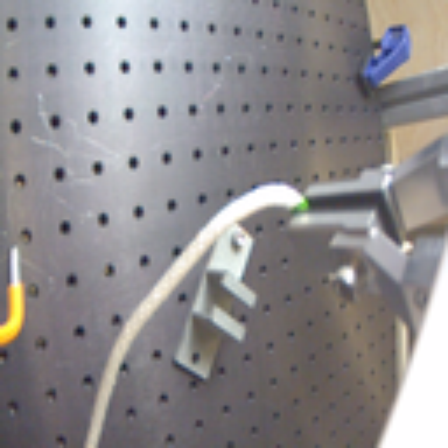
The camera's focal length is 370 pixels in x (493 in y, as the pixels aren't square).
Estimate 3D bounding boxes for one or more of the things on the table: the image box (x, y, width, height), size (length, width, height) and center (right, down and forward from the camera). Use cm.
1. metal bracket: [175, 224, 81, 154]; [8.7, 3.2, 2.9]; [0.0, 4.1, 25.4] cm

